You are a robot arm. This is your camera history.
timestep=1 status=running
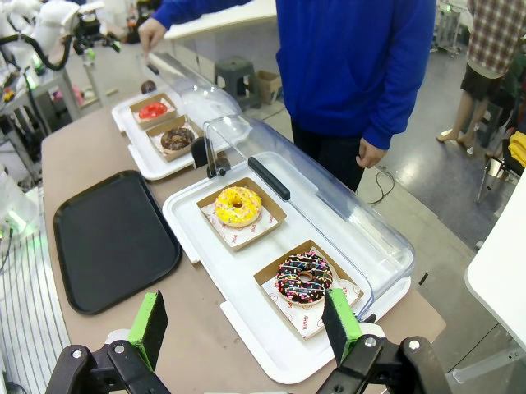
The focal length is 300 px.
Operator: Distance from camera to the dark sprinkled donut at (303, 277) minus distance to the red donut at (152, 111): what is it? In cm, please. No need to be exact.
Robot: -37cm
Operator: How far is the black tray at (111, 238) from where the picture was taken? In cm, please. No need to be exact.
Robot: 59cm
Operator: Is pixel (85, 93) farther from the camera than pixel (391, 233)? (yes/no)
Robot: yes
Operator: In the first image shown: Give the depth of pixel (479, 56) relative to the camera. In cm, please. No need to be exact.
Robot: 143cm
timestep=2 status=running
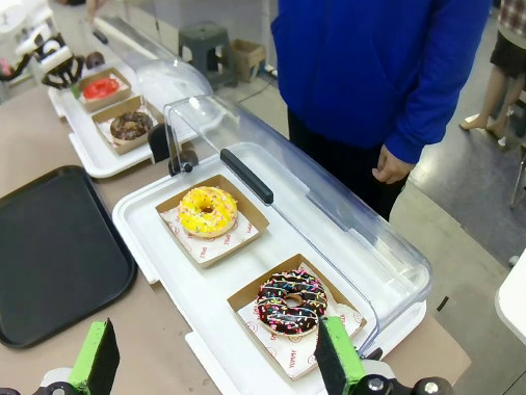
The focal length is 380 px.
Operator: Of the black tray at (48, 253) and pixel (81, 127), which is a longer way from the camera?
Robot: pixel (81, 127)
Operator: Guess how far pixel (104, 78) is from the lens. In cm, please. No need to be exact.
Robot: 93cm
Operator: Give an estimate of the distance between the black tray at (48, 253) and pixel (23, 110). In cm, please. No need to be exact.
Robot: 55cm
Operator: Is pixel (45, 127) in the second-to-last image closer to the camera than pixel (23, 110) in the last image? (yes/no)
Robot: no
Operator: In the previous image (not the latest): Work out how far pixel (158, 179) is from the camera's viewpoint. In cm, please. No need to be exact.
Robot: 71cm
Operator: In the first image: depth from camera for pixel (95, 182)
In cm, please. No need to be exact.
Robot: 72cm
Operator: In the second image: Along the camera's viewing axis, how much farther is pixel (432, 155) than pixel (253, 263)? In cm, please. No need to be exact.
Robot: 153cm
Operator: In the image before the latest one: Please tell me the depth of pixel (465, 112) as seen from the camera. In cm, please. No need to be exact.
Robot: 190cm
